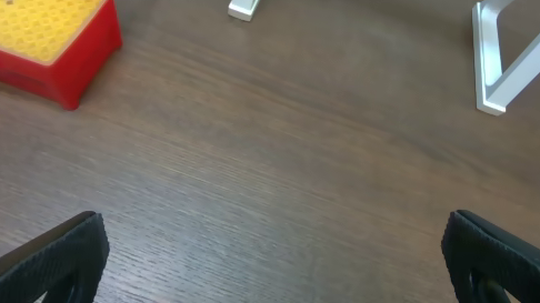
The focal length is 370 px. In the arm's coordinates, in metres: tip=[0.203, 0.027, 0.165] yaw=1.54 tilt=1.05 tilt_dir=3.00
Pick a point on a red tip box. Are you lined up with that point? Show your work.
Red tip box: at (16, 17)
Spot straight below the gripper: (223, 281)
Gap right in the picture ≈ -0.170 m
Gap up in the picture ≈ 0.161 m
Picture right, in the arm's axes = (cos(yaw), sin(yaw)) = (cos(1.54), sin(1.54)) = (0.031, 1.000)
Picture up, in the arm's axes = (-sin(yaw), cos(yaw)) = (-1.000, 0.031)
Move = gap right × picture right + gap up × picture up = -0.170 × (0.031, 1.000) + 0.161 × (-1.000, 0.031) = (-0.166, -0.165) m
New position = tip + move = (0.203, 0.027) + (-0.166, -0.165) = (0.037, -0.138) m
Length of the move = √((-0.166)² + (-0.165)²) = 0.234 m
Lined up (within 0.02 m)? 0.234 ≥ 0.02, so no
